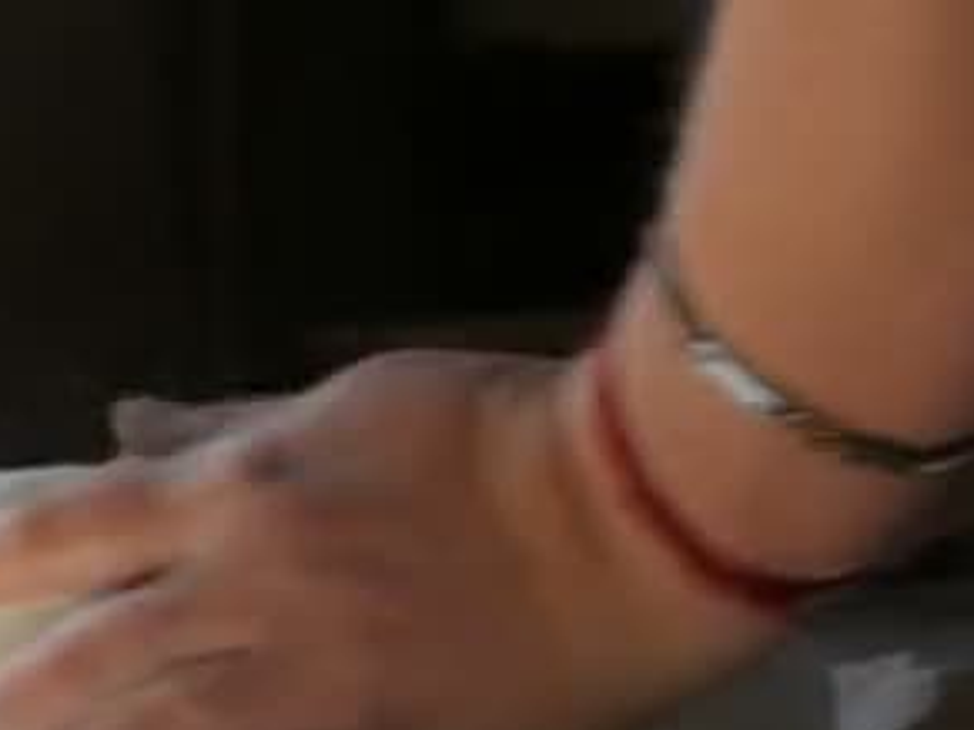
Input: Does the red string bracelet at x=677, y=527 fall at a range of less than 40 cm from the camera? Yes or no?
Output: no
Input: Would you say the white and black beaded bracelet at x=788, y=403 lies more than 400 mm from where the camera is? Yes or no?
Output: yes
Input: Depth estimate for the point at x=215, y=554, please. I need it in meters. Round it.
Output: approx. 0.90 m
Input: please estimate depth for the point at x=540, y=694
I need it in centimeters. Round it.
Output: approx. 88 cm
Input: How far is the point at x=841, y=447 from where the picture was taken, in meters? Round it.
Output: approx. 0.83 m
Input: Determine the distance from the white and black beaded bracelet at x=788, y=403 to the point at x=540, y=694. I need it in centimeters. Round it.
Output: approx. 9 cm
